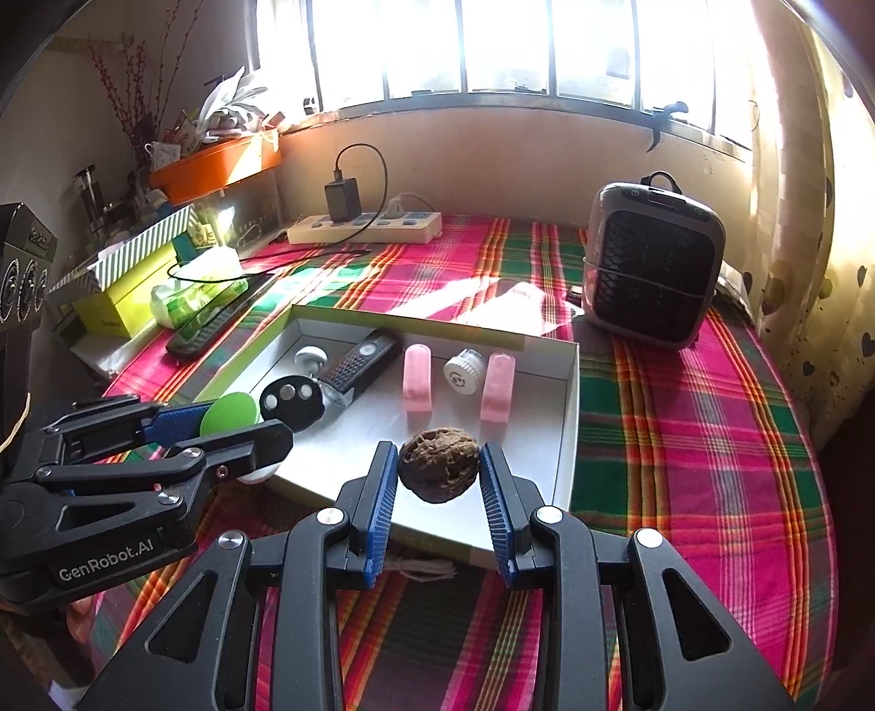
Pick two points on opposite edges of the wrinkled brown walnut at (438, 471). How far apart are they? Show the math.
Physical size ≈ 2.8 cm
Edges: (438, 427), (438, 503)
Size in the image = 503 − 427 = 76 px
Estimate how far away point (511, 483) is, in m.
0.093
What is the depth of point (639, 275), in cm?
22.1
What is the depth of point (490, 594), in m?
0.135
